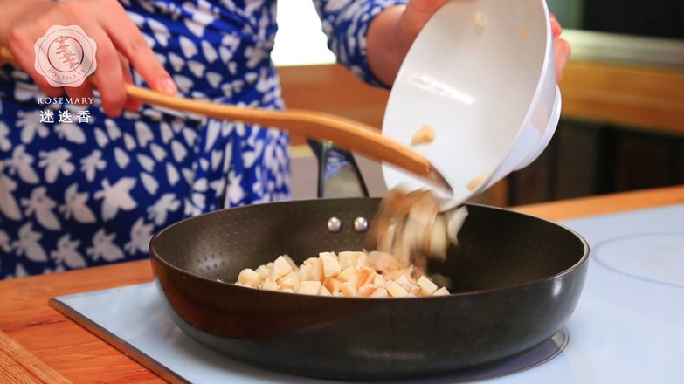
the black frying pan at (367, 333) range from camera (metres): 0.883
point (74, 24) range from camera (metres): 1.057
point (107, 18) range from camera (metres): 1.066
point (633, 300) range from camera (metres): 1.068
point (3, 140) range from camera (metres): 1.314
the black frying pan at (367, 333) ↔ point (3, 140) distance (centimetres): 57.2
